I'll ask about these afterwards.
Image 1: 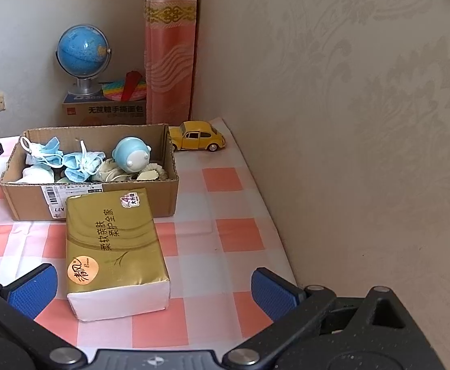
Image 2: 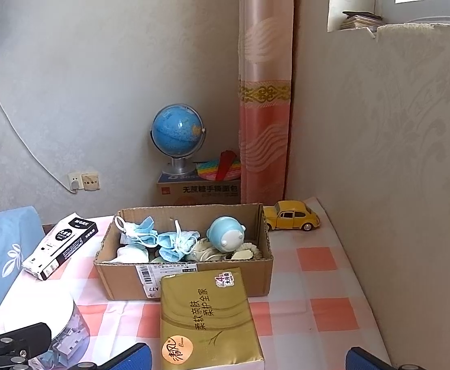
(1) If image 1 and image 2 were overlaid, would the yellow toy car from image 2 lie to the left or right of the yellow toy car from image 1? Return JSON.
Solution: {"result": "right"}
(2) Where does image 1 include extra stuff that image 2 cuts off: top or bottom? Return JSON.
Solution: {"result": "bottom"}
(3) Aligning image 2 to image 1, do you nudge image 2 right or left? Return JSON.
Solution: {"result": "left"}
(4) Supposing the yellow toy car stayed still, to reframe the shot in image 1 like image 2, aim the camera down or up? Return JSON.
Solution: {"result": "up"}
